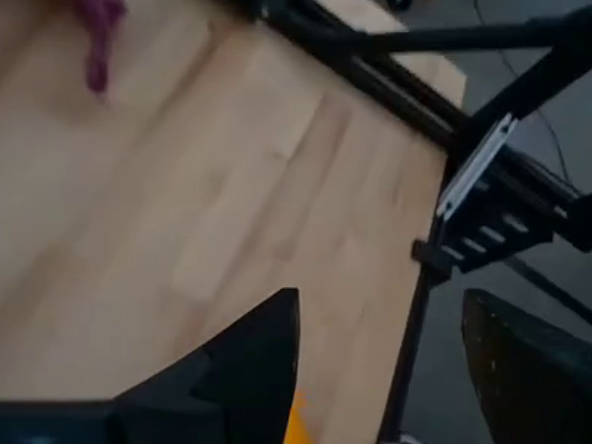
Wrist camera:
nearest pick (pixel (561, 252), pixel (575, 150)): pixel (561, 252)
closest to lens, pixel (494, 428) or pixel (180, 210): pixel (494, 428)
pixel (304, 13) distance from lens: 64 cm
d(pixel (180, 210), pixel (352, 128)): 26 cm
